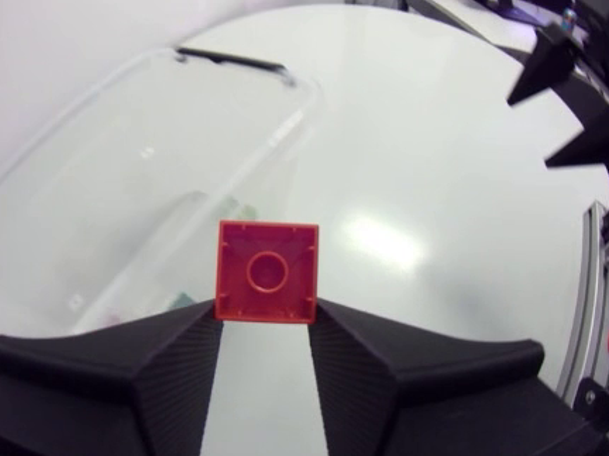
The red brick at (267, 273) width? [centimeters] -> 3.2 cm, roughly.
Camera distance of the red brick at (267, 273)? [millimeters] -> The depth is 103 mm.
